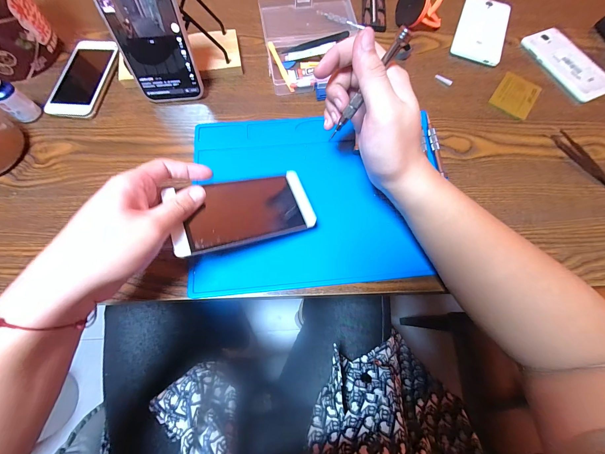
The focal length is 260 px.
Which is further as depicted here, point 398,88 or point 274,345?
point 274,345

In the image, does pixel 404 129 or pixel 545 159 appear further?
pixel 545 159

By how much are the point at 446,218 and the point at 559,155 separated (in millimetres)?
275

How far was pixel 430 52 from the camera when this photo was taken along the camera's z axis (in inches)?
16.38

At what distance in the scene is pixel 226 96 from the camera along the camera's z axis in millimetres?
375

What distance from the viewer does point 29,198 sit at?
30.9cm

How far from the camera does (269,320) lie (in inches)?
38.55

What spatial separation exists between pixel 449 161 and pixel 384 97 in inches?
7.94

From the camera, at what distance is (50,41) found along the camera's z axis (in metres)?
0.375

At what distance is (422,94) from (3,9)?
55.3cm

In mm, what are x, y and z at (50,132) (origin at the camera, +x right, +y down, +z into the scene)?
(-342, -128, 350)

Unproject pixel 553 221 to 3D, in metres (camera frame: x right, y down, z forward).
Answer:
(0.316, -0.007, 0.326)

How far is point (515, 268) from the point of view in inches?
8.99

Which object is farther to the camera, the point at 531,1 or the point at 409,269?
the point at 531,1

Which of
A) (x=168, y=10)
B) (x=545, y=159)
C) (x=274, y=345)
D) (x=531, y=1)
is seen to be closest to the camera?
(x=168, y=10)

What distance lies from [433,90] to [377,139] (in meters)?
0.261

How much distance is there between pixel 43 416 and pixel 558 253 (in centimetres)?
52.7

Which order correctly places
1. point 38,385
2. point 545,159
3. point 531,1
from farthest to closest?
1. point 531,1
2. point 545,159
3. point 38,385

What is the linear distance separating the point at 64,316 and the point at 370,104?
0.868 ft

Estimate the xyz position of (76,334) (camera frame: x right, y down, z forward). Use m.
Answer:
(-0.172, 0.081, 0.196)

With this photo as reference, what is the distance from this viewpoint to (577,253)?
30.9 cm

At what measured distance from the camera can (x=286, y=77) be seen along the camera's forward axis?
37.6cm

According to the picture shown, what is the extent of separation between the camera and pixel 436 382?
1.613 feet
